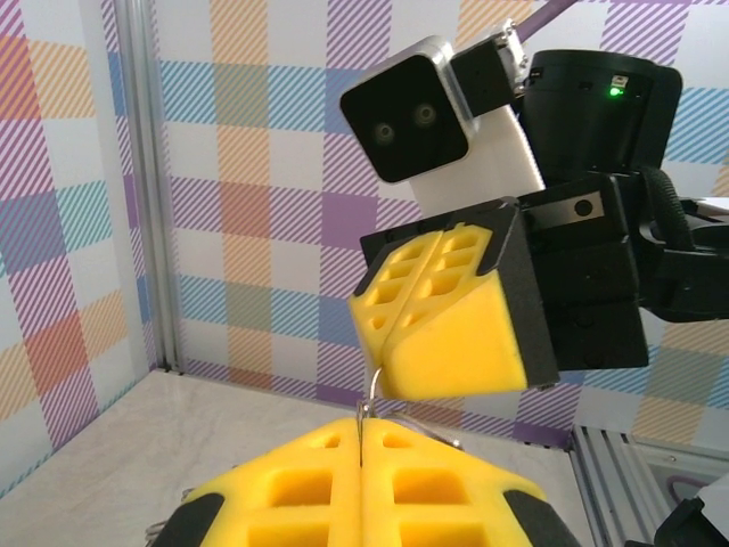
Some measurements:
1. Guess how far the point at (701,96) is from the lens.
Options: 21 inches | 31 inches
21 inches
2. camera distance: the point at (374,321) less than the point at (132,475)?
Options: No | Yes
Yes
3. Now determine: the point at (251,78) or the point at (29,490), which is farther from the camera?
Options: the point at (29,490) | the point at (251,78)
the point at (251,78)
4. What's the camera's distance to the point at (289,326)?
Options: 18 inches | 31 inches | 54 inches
31 inches
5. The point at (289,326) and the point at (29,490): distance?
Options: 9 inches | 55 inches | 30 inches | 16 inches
16 inches
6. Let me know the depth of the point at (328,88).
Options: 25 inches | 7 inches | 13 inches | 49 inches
25 inches
